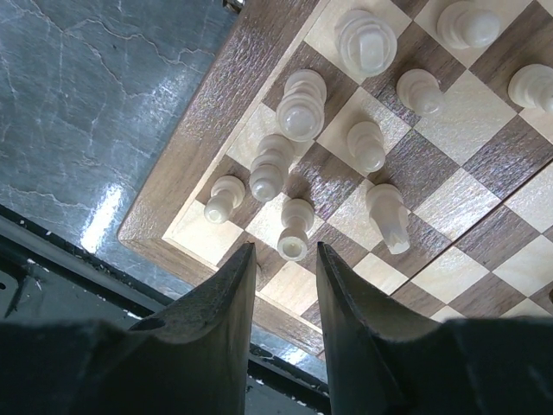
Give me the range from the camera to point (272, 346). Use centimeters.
27.7

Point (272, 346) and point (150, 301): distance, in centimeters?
9.9

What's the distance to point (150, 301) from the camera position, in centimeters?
28.8

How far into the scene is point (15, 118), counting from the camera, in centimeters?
20.8

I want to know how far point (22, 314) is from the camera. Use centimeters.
28.4

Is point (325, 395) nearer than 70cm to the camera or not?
yep

